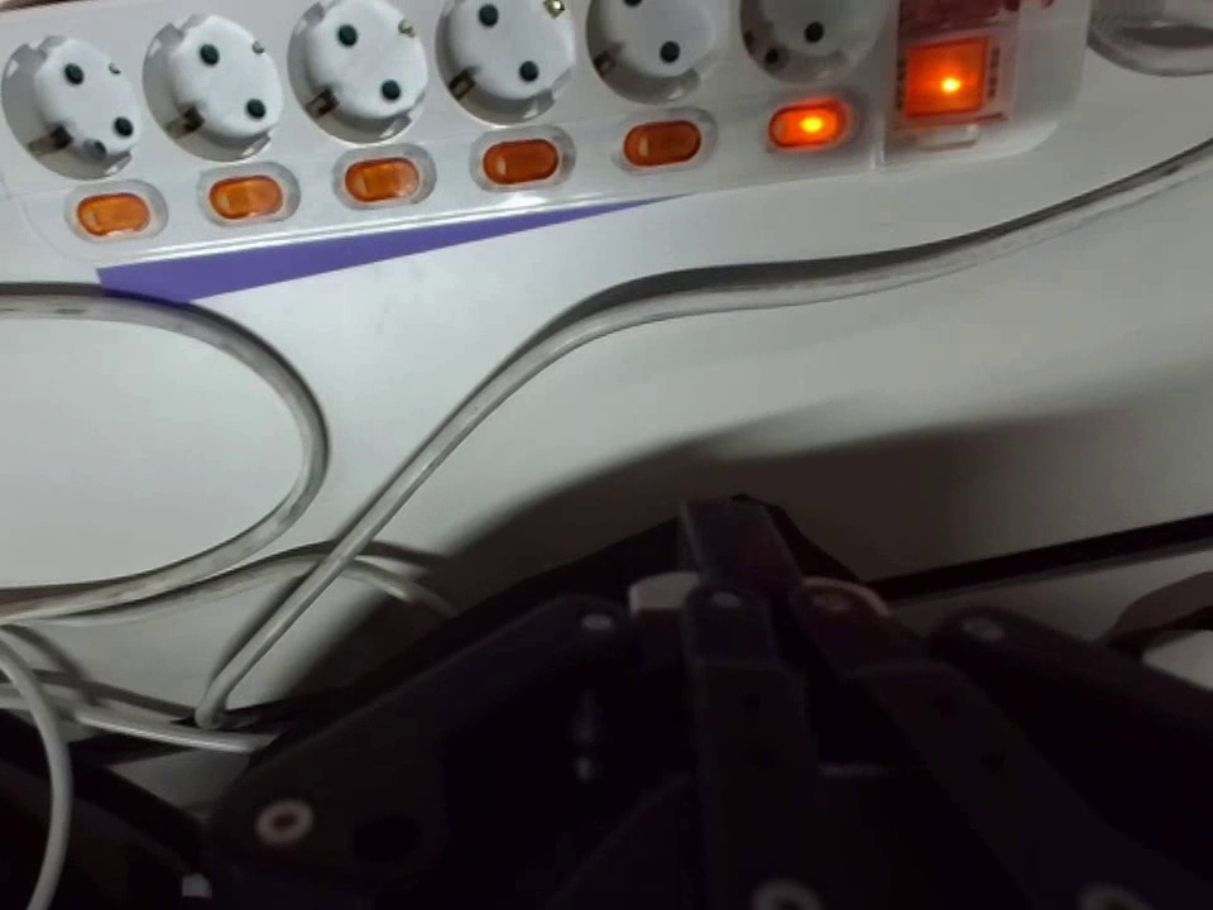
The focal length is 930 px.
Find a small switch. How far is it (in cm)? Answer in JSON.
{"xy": [809, 124], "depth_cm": 26.4}
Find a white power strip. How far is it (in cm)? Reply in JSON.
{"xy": [451, 164], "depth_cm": 26.9}
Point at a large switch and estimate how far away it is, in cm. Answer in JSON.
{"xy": [944, 82], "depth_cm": 26.0}
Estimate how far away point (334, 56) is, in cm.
26.6
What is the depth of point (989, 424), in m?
0.349
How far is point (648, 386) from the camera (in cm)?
34.0
